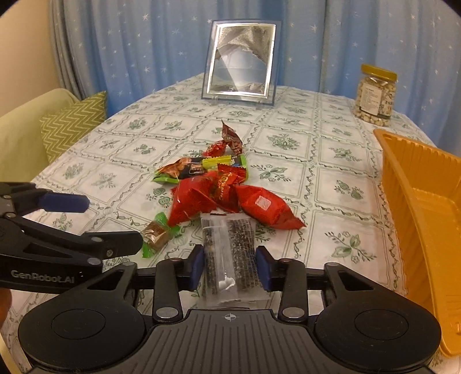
1. Of the jar at column 377, row 87 and the red candy packet at column 261, row 204, how many sit further right in the photo than the red candy packet at column 261, row 204: none or one?
one
2. With depth measured from the camera, does `depth(the jar at column 377, row 87) > depth(the red candy packet at column 261, row 204)` hold?
yes
3. Swinging the camera left or right: which one points it more away from the jar at column 377, row 87?
left
4. If the items were numbered upward starting from the bottom of the picture, which of the jar at column 377, row 87 or the red candy packet at column 261, row 204 gets the smaller number?
the red candy packet
5. If a level laser beam moves downward across the image from its top, which of the jar at column 377, row 87 or the red candy packet at column 261, row 204 does it cross first?
the jar
